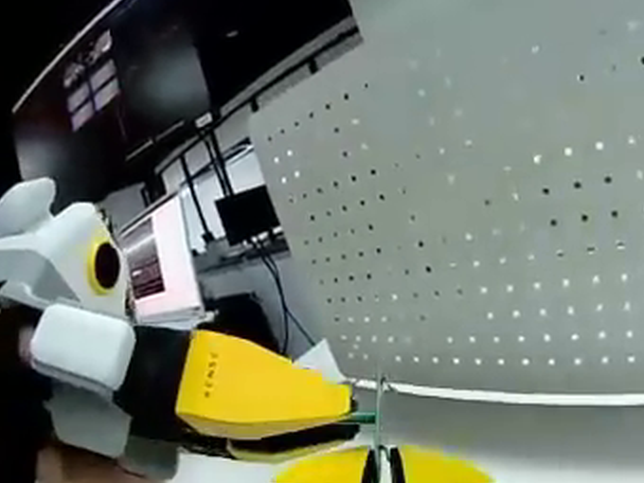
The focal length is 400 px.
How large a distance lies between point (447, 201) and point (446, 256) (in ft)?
0.173

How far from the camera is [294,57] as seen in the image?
413.6cm

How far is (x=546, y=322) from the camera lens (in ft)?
0.985

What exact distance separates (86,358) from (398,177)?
1.016ft

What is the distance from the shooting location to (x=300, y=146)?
434mm

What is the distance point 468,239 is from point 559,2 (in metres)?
0.212

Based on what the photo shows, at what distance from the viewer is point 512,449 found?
0.936 ft

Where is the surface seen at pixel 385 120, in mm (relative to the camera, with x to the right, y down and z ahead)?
(55, -110, 348)

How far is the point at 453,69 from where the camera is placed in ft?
0.939

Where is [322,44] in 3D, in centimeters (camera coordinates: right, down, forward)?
(-4.0, -206.1, 384.7)

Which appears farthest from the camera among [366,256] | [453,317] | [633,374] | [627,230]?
[366,256]

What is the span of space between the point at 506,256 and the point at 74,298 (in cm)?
30.8

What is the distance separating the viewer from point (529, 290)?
30.3 cm

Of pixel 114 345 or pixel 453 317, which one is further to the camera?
pixel 453 317

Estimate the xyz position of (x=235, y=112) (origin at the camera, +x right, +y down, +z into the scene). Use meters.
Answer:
(-1.168, -1.697, 5.047)

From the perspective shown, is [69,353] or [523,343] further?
[523,343]

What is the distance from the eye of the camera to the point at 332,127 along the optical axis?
0.394m

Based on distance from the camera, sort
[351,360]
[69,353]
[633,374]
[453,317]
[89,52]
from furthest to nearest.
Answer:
1. [89,52]
2. [351,360]
3. [453,317]
4. [633,374]
5. [69,353]

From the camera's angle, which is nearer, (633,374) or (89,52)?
(633,374)

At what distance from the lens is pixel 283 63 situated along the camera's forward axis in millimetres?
4256

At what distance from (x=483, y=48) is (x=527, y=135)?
0.076 m

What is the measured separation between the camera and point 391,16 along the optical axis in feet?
8.830

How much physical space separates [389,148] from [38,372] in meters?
0.322
